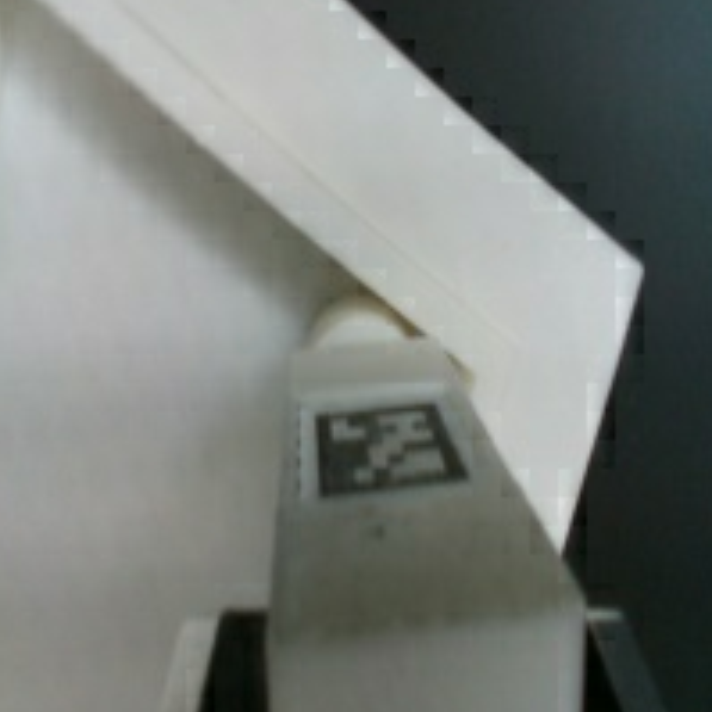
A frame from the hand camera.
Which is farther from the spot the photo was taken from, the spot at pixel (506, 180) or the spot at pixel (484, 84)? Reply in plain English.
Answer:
Of the spot at pixel (506, 180) and the spot at pixel (484, 84), the more remote from the camera is the spot at pixel (484, 84).
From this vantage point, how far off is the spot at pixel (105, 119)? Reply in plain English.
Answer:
The camera's distance to the spot at pixel (105, 119) comes out to 5.5 inches.
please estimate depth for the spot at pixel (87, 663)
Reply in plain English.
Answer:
The distance from the camera to the spot at pixel (87, 663) is 6.0 inches.
